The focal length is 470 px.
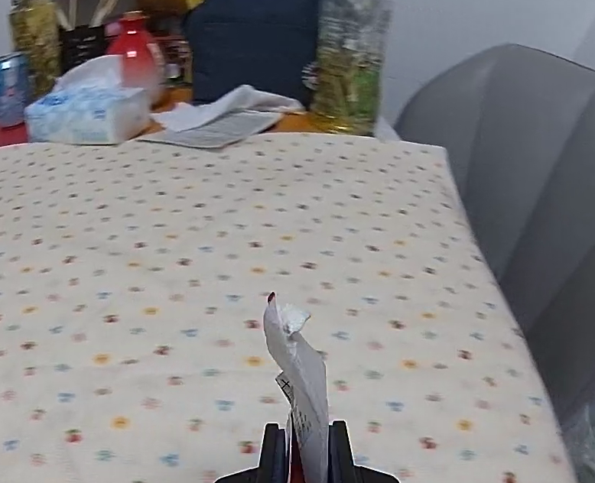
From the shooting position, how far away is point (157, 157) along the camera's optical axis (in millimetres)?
490

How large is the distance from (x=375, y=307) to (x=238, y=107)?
1.336 ft

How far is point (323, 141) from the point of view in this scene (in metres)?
0.533

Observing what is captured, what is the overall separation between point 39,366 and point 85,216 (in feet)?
0.586

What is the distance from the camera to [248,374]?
247 mm

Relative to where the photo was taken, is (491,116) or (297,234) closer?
(297,234)

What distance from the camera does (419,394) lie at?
24.2 cm

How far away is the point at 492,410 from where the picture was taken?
23.3 centimetres

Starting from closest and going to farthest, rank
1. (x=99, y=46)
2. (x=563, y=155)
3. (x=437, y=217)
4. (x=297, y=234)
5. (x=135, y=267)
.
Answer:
(x=135, y=267) → (x=297, y=234) → (x=437, y=217) → (x=563, y=155) → (x=99, y=46)

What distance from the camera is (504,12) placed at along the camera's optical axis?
2.907 feet

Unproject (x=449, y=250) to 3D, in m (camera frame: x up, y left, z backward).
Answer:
(-0.005, -0.124, -0.372)

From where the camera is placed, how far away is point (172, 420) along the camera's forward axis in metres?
0.217

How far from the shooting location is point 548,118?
0.603 meters

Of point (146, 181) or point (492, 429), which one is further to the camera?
point (146, 181)

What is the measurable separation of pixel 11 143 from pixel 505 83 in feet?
2.375

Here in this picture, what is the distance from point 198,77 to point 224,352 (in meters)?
0.489

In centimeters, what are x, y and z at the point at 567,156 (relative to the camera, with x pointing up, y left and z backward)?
(13.4, -37.5, -57.9)

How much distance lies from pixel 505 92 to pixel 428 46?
0.349m

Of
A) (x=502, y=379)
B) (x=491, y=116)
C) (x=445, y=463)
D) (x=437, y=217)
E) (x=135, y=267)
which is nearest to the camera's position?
(x=445, y=463)

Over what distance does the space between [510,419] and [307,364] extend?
18.5 centimetres

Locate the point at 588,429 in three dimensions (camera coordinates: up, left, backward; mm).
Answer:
(-371, -620, -797)

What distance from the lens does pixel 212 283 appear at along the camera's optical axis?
314 mm

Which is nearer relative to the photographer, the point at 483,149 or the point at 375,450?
the point at 375,450
